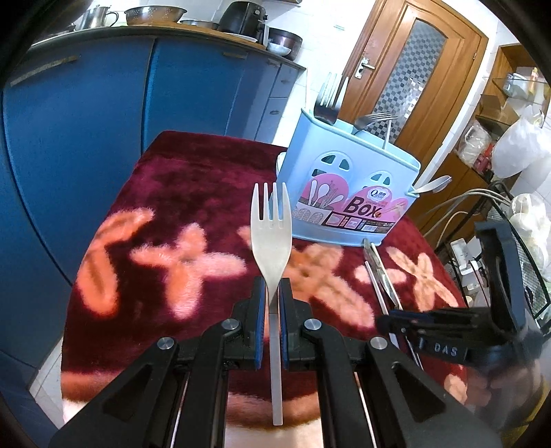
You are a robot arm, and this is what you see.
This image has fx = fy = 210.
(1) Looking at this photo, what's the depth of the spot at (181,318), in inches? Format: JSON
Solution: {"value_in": 5.5}
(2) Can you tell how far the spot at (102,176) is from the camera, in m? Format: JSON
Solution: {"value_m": 0.402}
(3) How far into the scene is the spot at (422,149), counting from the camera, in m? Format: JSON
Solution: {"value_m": 1.210}
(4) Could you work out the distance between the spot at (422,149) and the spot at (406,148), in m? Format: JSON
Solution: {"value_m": 0.129}
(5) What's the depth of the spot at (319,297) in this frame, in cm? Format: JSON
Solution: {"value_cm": 20.1}
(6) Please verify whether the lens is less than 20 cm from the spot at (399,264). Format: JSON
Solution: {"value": false}
